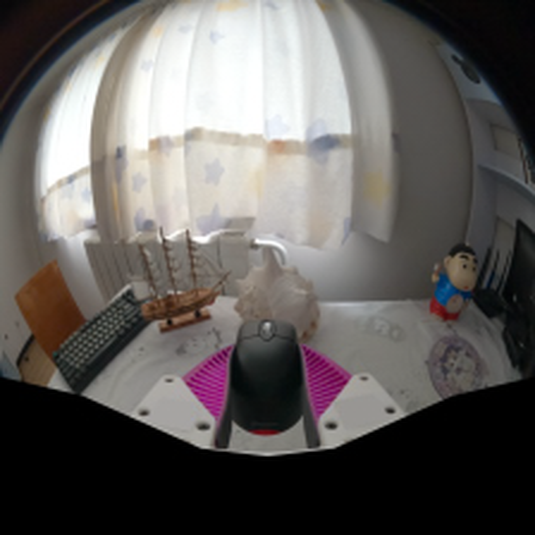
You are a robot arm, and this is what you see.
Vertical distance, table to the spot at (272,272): 0.14 metres
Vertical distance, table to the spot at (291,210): 0.21 metres
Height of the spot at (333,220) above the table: 0.20 metres
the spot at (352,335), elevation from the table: 0.00 metres
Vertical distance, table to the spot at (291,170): 0.32 metres
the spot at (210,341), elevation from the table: 0.00 metres
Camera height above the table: 0.34 metres
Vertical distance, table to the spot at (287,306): 0.10 metres
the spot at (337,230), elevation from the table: 0.17 metres
